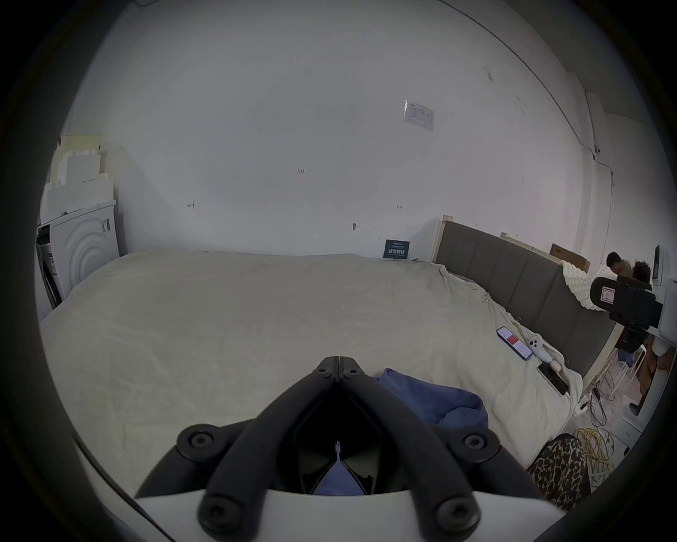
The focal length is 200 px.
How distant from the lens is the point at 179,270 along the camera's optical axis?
68.8cm

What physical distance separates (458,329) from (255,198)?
111.7 centimetres

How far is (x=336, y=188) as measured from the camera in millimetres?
1055

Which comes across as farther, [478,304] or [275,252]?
[275,252]

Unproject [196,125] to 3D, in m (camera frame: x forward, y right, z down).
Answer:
(0.727, -0.803, -0.824)

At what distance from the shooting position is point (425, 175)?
1109 millimetres

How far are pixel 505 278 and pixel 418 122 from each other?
1.029m

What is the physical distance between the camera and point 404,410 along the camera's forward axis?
60mm

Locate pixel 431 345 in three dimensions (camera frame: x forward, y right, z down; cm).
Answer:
(50.3, 26.0, 20.9)

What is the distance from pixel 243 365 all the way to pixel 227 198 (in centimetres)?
93.5

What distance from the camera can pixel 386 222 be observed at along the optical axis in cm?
118.7

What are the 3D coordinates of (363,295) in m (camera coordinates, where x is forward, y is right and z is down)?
(0.733, 0.090, 0.087)

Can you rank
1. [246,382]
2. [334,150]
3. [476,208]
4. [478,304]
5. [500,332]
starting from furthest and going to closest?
[476,208]
[334,150]
[478,304]
[500,332]
[246,382]

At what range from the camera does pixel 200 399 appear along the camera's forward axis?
0.859 feet

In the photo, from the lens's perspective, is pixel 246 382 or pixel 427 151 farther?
pixel 427 151

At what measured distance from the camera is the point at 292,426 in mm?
54

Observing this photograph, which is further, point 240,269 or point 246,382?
point 240,269

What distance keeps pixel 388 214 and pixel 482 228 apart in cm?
90.1

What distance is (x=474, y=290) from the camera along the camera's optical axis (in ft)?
2.657

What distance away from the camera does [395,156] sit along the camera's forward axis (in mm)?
1033

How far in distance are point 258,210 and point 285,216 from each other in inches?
5.98

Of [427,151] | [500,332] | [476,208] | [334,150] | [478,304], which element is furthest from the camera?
[476,208]

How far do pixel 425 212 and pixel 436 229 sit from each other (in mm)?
162
